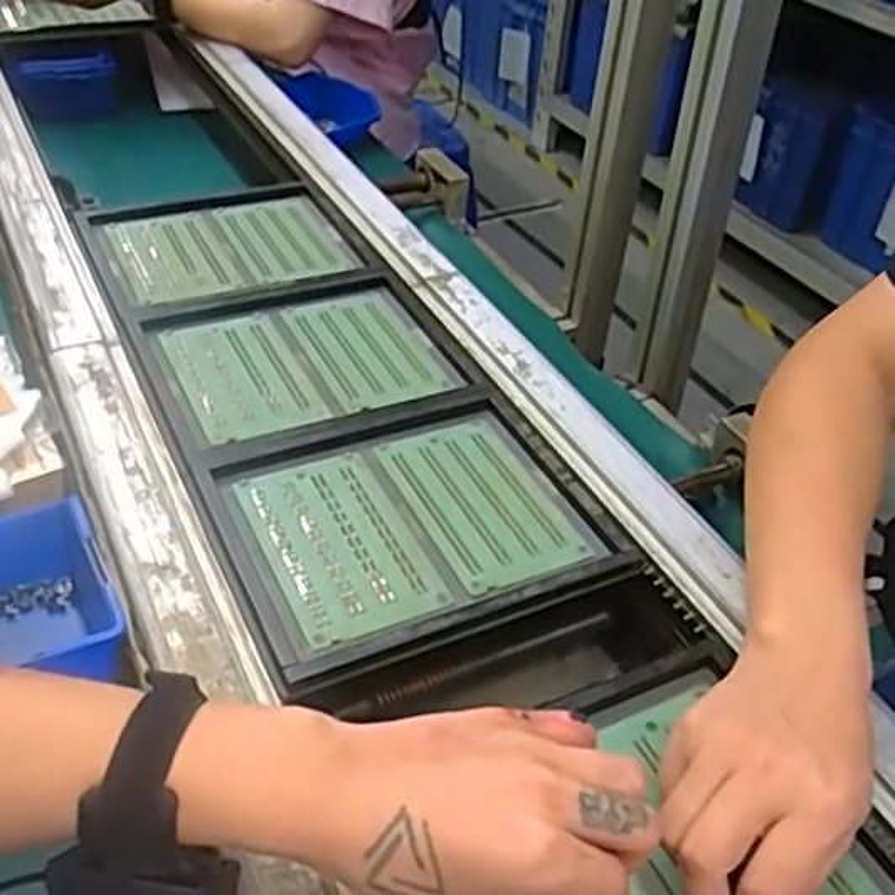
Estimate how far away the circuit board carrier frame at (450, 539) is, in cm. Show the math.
Endpoints: (287, 686), (630, 556)
True size ≈ 22.4 cm
Apparent size = √((630 - 287)² + (686 - 556)²) = 367 px
Focal length ≈ 950 px
Distance from the camera = focal length · true size / apparent size = 950 · 22.4 / 367 = 58.0 cm
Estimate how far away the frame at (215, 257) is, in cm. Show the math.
Endpoints: (110, 267), (340, 234)
True size ≈ 20.0 cm
Apparent size = √((340 - 110)² + (267 - 234)²) = 232 px
Distance from the camera = focal length · true size / apparent size = 950 · 20.0 / 232 = 81.9 cm
